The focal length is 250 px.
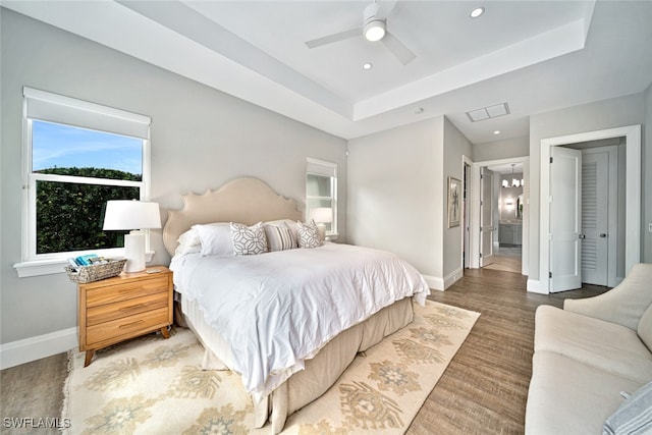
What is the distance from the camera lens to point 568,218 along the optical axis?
3.88 meters

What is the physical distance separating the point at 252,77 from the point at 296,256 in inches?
84.9

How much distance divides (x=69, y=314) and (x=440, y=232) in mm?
4563

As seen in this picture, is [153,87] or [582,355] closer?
[582,355]

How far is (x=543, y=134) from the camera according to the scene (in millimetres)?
3807

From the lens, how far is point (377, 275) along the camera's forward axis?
7.32 feet

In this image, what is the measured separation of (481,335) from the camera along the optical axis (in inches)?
98.5

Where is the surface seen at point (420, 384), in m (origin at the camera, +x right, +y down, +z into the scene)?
(0.69, 1.22, 1.79)

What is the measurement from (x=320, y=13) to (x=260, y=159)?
1996mm

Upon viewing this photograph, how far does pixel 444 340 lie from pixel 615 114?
3877 millimetres

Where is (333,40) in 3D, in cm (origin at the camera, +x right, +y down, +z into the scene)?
(7, -156, 216)

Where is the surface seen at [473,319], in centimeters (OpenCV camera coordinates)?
(172, 119, 287)

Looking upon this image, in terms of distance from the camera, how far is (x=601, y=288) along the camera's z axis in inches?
154

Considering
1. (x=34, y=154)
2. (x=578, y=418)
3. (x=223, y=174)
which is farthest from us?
(x=223, y=174)

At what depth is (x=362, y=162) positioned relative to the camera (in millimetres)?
5023

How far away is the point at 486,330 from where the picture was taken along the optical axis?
261 centimetres

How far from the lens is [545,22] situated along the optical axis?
2.35m

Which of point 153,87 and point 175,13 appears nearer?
point 175,13

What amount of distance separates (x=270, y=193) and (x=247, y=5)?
2176 mm

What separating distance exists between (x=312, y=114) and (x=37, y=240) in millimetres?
3445

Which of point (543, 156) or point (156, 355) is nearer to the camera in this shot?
point (156, 355)

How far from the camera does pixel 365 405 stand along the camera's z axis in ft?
5.22

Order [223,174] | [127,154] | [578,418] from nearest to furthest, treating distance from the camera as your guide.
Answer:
[578,418], [127,154], [223,174]
